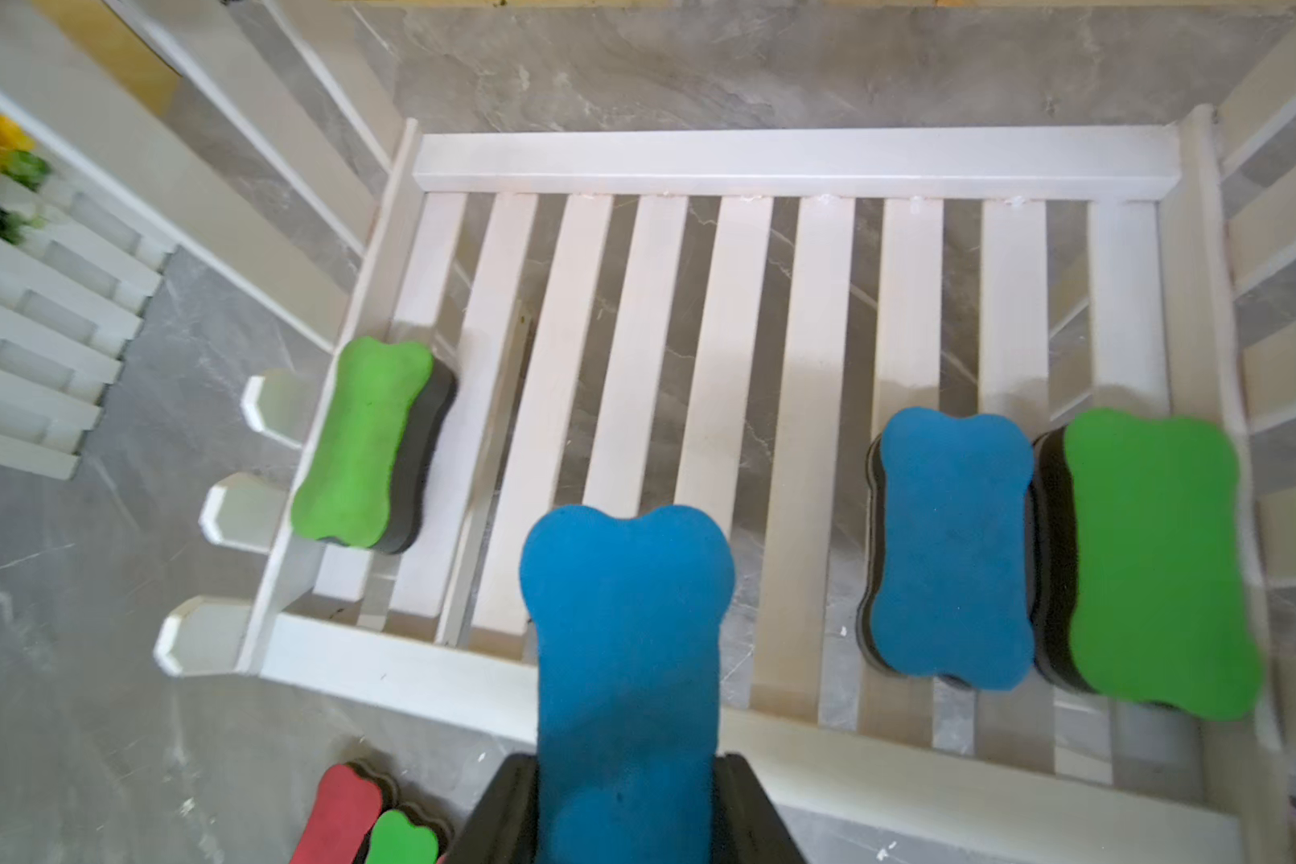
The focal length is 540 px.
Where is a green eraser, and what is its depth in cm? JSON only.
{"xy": [363, 440], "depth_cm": 18.3}
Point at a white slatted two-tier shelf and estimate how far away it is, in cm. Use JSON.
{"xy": [796, 164], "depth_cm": 20.2}
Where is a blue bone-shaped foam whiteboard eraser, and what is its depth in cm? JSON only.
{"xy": [628, 622], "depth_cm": 9.3}
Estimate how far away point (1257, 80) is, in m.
0.16
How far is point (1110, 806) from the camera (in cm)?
13.3
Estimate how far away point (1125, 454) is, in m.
0.14
